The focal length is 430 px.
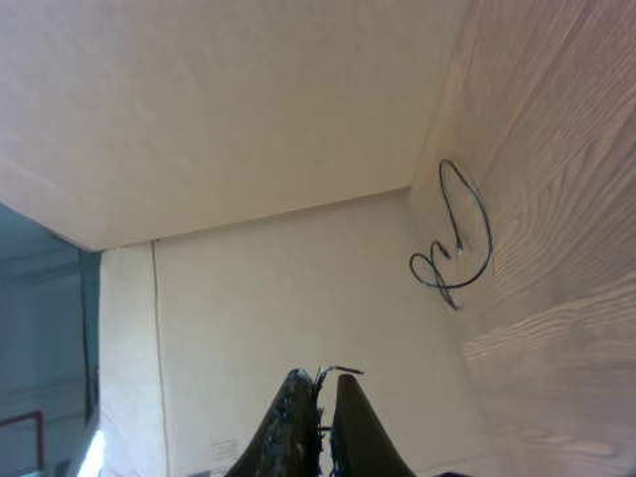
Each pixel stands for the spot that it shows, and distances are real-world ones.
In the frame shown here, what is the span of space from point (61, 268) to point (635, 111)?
11.308ft

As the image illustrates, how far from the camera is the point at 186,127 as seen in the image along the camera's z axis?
662mm

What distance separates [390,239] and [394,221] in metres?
0.047

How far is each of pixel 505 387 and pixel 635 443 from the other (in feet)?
1.045

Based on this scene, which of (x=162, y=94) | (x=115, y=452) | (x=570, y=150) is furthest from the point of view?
(x=115, y=452)

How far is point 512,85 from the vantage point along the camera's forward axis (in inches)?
19.31

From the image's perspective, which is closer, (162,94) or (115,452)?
(162,94)

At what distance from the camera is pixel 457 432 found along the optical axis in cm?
89.7

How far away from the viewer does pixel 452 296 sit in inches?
35.98

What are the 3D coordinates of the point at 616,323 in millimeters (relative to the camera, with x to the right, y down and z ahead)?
(294, 84, 410)

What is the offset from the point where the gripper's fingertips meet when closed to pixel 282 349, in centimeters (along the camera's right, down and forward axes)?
(-8.2, 21.6, 88.5)

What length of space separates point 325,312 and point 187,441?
0.402 metres

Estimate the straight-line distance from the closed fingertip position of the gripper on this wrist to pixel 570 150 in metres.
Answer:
0.425

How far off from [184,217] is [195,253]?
0.143m

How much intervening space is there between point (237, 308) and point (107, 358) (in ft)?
1.031

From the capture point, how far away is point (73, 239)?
0.934m

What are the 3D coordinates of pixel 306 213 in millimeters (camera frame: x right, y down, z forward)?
(-27, -62, 1091)

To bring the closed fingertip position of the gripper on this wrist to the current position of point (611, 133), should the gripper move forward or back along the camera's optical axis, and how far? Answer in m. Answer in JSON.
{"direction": "forward", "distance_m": 0.264}

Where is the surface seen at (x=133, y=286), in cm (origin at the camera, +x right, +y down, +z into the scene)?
(-44.4, 11.6, 104.9)

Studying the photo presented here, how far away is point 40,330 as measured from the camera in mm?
2897

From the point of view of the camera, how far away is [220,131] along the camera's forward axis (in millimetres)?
687

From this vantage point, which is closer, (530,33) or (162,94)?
(530,33)

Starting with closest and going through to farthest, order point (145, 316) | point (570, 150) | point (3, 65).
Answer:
point (570, 150) < point (3, 65) < point (145, 316)

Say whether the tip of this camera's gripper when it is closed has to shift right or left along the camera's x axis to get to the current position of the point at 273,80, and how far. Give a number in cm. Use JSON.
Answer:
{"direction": "left", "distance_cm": 6.5}

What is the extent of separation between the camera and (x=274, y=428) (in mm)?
68

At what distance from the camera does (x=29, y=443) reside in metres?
2.650
